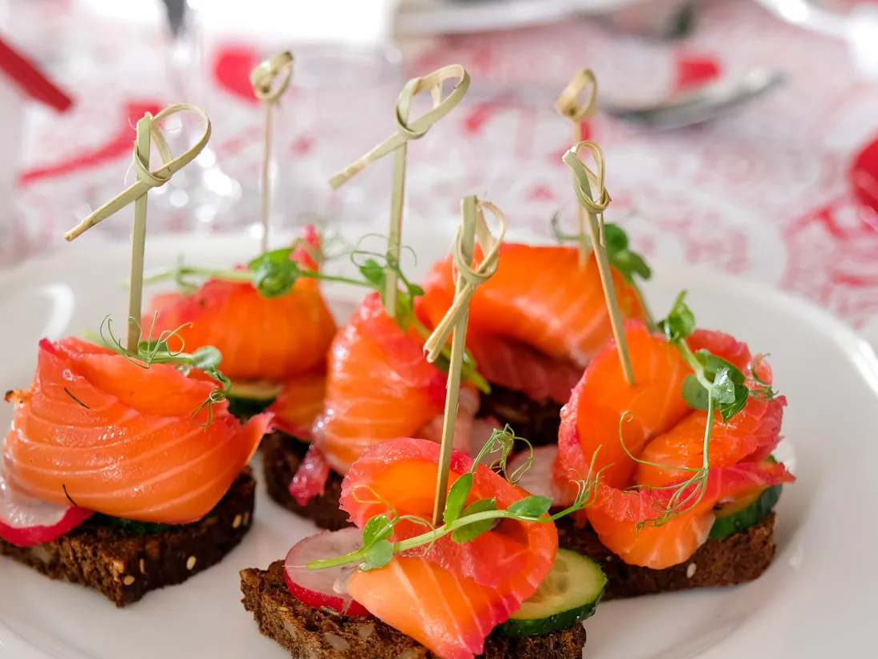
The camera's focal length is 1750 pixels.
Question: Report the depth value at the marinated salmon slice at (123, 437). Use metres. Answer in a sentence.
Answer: The depth of the marinated salmon slice at (123, 437) is 0.32 m.

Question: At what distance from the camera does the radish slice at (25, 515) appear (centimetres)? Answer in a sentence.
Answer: Seen from the camera, the radish slice at (25, 515) lies at a depth of 33 cm.

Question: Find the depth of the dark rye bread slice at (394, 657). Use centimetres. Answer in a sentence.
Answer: The dark rye bread slice at (394, 657) has a depth from the camera of 29 cm.

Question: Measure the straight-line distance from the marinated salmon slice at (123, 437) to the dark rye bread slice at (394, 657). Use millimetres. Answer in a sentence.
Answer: Going straight from the marinated salmon slice at (123, 437) to the dark rye bread slice at (394, 657) covers 68 mm.

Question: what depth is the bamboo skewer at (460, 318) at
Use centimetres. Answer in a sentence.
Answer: The depth of the bamboo skewer at (460, 318) is 29 cm.

